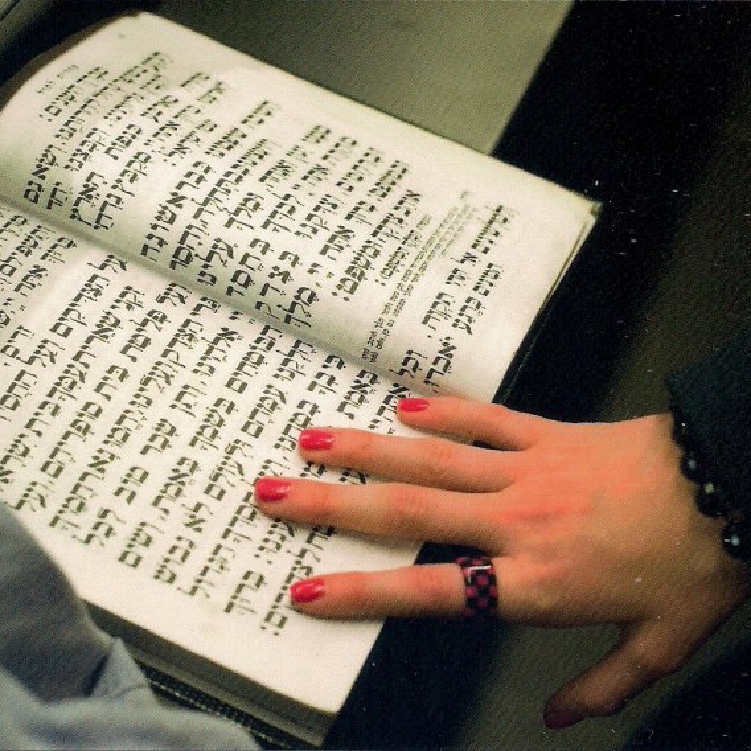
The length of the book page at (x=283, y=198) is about 209 millimetres.
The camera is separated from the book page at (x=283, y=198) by 432 millimetres.
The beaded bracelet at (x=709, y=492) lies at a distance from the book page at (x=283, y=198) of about 181 millimetres.
